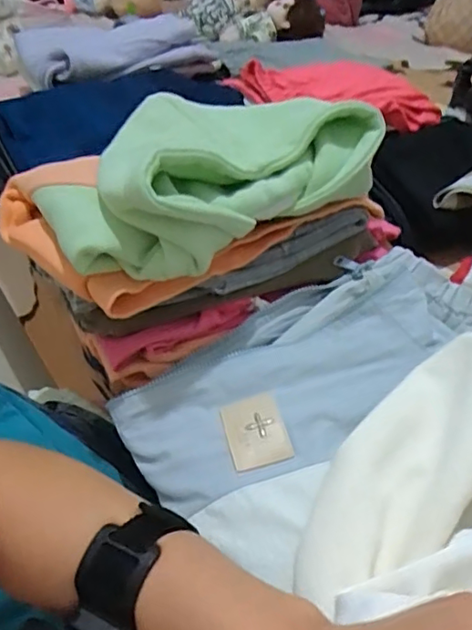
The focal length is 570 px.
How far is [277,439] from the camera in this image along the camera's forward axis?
43.5 cm

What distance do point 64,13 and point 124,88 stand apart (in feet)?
2.19

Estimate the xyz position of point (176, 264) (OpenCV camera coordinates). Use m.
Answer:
(-0.047, -0.039, 0.450)

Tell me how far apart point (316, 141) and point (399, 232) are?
0.15 m

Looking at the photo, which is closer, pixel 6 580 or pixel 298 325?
pixel 6 580

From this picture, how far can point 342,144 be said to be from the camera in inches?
20.76

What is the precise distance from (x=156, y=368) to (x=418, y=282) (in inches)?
10.06

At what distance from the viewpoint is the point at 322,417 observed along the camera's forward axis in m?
0.45

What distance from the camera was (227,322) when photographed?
52.4 cm

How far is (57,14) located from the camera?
4.201 ft

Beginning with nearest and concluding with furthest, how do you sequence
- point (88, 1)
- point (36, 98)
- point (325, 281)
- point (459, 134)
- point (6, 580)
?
point (6, 580)
point (325, 281)
point (36, 98)
point (459, 134)
point (88, 1)

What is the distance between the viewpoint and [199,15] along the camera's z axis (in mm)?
1187

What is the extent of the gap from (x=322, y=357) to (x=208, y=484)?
14.3 centimetres

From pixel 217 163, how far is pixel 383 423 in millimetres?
236

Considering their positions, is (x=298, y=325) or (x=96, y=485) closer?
(x=96, y=485)

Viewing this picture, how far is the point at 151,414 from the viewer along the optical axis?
1.549 ft

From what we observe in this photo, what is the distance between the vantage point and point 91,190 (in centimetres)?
46.6

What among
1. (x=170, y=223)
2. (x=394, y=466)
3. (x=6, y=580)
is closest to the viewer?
(x=6, y=580)

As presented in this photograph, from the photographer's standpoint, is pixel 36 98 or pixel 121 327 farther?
pixel 36 98

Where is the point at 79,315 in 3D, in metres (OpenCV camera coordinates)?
(-0.141, 0.001, 0.521)

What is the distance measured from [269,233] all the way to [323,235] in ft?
0.21

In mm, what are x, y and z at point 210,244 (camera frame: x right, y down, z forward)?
(-20, -56, 457)

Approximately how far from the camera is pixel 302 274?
544 millimetres
